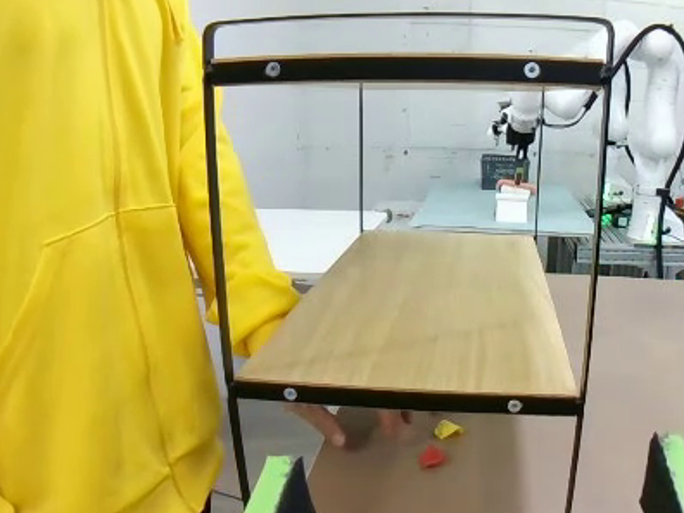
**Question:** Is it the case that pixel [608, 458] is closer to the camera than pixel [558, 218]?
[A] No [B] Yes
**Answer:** B

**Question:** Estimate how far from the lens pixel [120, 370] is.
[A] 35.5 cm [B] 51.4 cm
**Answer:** B

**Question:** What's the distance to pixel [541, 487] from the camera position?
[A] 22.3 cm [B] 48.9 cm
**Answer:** B

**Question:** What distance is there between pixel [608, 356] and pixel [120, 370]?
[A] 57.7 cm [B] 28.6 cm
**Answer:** A

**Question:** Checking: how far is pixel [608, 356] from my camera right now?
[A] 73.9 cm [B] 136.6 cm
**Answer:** A

